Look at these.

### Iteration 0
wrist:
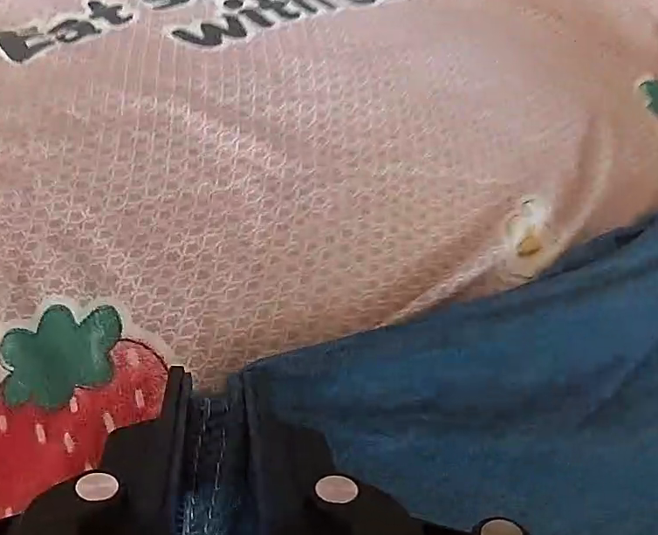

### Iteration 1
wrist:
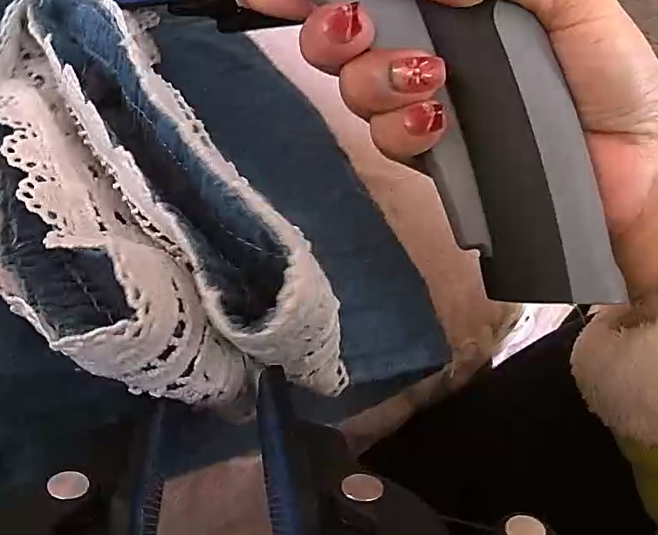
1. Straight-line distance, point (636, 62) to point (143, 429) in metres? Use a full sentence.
The actual distance between point (636, 62) and point (143, 429) is close to 0.153 metres.
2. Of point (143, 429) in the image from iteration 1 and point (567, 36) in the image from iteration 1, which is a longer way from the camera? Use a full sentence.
Comparing how far point (143, 429) in the image from iteration 1 and point (567, 36) in the image from iteration 1 are from the camera, the farther is point (567, 36) in the image from iteration 1.
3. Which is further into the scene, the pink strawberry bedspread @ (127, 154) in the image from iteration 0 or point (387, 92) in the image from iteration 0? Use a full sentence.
Looking at the pink strawberry bedspread @ (127, 154) in the image from iteration 0 and point (387, 92) in the image from iteration 0, the one further back is point (387, 92) in the image from iteration 0.
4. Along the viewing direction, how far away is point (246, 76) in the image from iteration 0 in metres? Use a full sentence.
The range from the camera to point (246, 76) in the image from iteration 0 is 0.179 metres.
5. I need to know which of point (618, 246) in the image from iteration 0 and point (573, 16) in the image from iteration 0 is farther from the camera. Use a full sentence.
Of the pair point (618, 246) in the image from iteration 0 and point (573, 16) in the image from iteration 0, the one farther out is point (573, 16) in the image from iteration 0.
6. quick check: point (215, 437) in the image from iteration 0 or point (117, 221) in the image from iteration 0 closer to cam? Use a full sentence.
Between point (215, 437) in the image from iteration 0 and point (117, 221) in the image from iteration 0, the one more in the foreground is point (215, 437) in the image from iteration 0.
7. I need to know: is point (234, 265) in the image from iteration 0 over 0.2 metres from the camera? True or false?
false
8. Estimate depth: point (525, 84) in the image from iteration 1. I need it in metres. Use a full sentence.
From where the picture was taken, point (525, 84) in the image from iteration 1 is about 0.129 metres away.
